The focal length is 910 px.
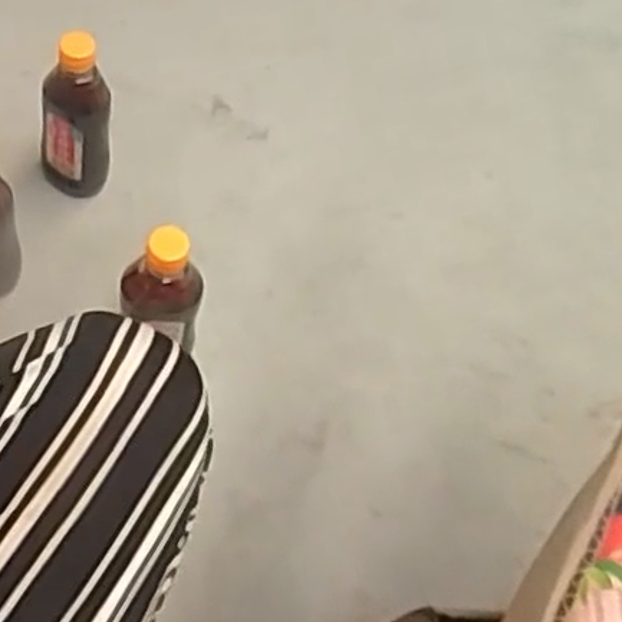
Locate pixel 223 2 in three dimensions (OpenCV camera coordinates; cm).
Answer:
(-10.8, -38.6, 109.9)

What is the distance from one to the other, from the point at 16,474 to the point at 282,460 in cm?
45.7

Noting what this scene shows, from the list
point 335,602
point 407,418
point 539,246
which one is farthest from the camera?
point 539,246

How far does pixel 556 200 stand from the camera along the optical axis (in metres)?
1.08

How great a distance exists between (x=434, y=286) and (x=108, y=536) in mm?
618

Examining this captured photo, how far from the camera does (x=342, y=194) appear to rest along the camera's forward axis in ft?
3.33

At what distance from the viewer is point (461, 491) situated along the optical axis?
90.3 centimetres

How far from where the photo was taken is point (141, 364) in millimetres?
453

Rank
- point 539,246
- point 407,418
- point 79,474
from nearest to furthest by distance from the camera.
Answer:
point 79,474 < point 407,418 < point 539,246

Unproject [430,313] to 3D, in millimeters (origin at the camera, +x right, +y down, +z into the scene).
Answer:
(117, -1, 967)

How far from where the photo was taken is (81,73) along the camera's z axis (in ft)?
2.61

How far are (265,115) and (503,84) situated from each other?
0.32 meters

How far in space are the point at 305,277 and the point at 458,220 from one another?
19.9 cm

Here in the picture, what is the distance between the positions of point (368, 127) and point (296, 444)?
39.9cm

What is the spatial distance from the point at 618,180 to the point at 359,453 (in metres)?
0.47

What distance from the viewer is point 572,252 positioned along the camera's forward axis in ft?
3.46

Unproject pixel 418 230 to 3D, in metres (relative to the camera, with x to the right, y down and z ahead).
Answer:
(0.114, -0.090, 1.017)

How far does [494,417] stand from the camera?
94.7cm

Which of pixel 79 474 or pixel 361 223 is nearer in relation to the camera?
pixel 79 474

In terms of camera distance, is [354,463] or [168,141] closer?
[354,463]

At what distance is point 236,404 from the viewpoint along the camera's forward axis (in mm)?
869

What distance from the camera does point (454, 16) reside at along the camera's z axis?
119.8 cm
